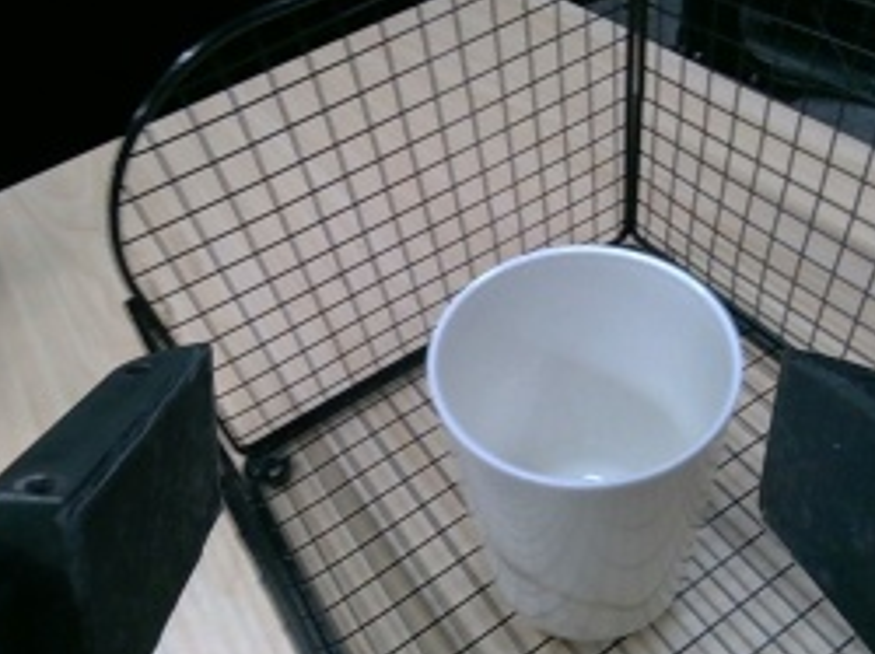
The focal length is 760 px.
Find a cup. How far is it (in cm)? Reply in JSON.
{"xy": [586, 421], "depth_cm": 25.0}
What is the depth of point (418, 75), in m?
0.50
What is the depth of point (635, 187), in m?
0.33
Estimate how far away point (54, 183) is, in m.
0.48
